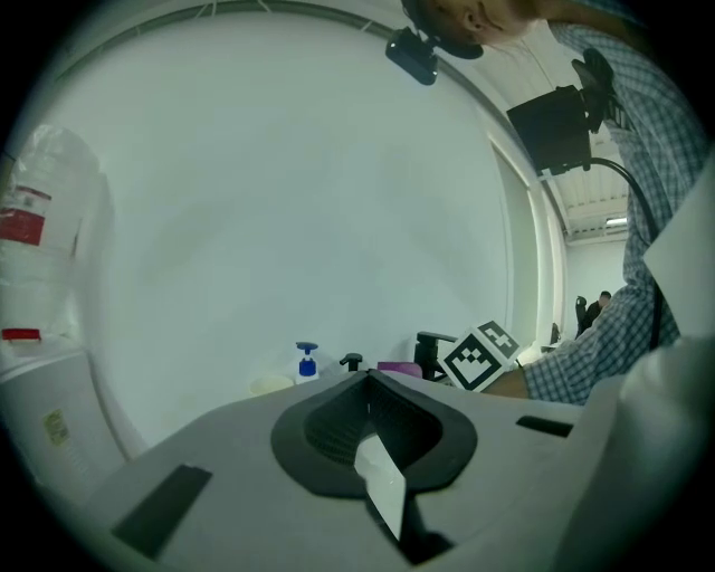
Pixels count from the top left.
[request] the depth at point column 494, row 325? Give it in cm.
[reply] 18 centimeters.
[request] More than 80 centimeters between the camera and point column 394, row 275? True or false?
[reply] False.
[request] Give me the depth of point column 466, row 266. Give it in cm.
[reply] 54 centimeters.
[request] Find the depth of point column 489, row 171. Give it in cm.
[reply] 72 centimeters.
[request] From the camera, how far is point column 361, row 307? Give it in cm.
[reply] 38 centimeters.
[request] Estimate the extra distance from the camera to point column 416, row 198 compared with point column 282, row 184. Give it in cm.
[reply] 14 centimeters.
